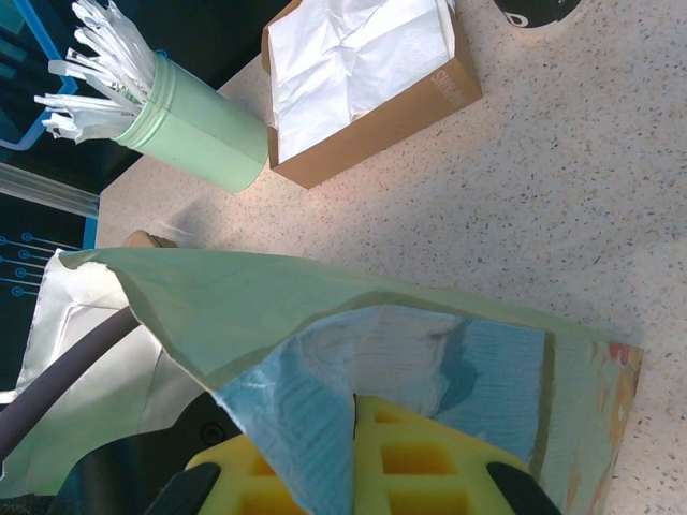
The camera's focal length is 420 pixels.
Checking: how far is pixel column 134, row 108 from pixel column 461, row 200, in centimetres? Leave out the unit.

37.5

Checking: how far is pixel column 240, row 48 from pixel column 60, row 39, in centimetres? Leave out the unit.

24.2

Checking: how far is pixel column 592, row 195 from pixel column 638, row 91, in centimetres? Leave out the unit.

7.8

